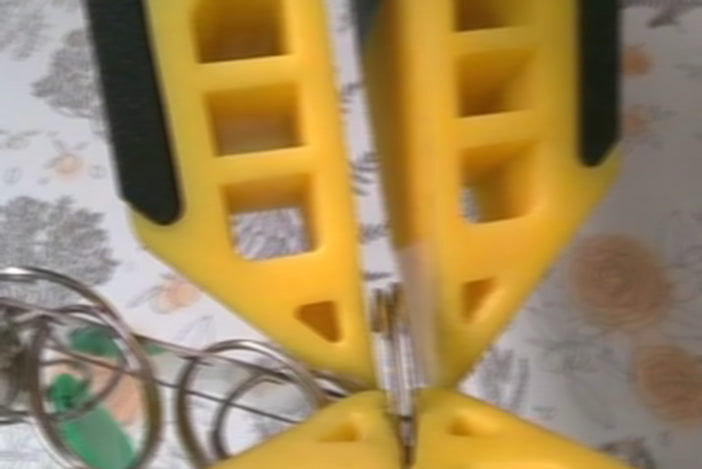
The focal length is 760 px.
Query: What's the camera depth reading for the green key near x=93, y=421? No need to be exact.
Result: 0.26 meters
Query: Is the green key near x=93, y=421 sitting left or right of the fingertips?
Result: Left
